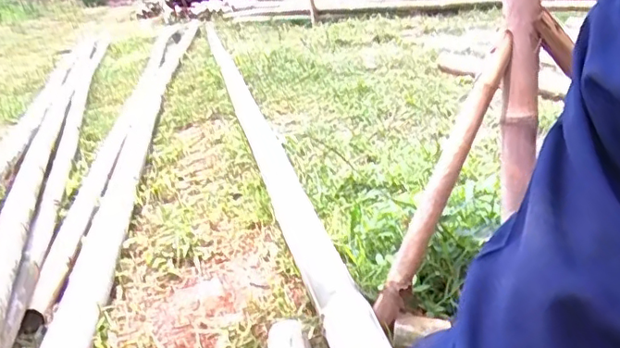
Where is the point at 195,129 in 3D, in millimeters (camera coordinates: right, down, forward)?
(-392, -154, 1969)

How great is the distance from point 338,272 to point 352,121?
900mm

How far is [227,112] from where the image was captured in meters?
2.040

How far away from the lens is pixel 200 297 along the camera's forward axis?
1.072m

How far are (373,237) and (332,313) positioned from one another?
0.765 ft

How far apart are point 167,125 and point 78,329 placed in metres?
0.940

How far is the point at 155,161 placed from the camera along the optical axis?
69.42 inches

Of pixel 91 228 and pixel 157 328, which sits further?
pixel 91 228

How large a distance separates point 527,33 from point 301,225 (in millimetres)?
596

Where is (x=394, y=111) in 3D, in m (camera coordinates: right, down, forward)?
(0.268, -0.198, 1.818)

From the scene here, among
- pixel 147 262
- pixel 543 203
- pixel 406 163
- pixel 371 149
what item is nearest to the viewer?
pixel 543 203

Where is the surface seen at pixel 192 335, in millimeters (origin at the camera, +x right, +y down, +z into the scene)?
(-203, 280, 998)

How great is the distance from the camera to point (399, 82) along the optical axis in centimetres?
208.1

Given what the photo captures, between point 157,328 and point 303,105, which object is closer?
point 157,328

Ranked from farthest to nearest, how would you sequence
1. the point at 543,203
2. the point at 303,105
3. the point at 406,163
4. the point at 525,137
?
the point at 303,105 → the point at 406,163 → the point at 525,137 → the point at 543,203

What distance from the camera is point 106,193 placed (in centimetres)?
154.1

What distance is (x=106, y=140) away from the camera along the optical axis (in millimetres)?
2081

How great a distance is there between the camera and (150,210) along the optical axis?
1.436 meters

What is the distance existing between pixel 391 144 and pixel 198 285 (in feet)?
2.369

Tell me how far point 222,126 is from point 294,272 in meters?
0.948

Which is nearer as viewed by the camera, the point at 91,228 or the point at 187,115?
the point at 91,228

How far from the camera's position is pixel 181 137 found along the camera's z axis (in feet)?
6.384

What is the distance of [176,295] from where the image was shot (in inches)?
42.96
